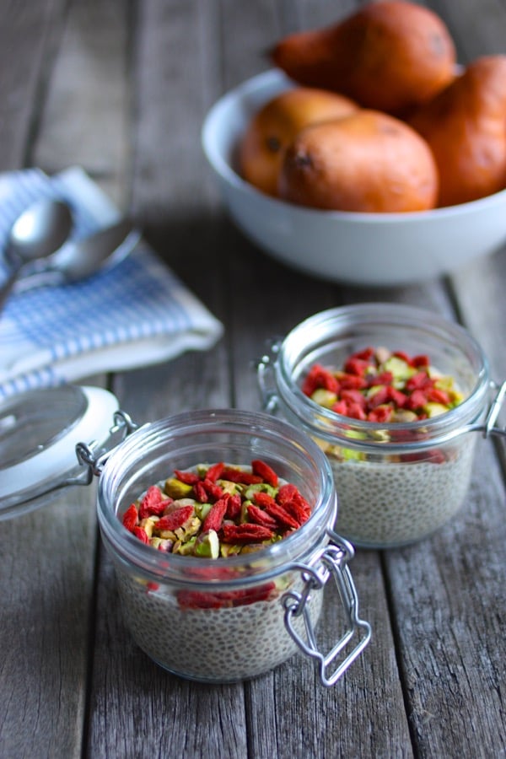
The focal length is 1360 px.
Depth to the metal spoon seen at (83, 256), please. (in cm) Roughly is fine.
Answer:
Somewhere near 73 cm.
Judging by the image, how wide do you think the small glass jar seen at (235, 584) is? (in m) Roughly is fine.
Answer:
It measures about 0.09 m.
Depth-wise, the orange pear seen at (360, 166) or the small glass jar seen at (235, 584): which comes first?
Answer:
The small glass jar is nearer.
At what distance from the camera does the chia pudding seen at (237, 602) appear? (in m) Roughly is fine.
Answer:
The chia pudding seen at (237, 602) sits about 0.47 m away.
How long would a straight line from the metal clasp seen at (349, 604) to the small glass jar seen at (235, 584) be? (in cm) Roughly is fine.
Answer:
They're about 4 cm apart.
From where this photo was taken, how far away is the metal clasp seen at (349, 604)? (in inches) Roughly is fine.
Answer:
Roughly 19 in.
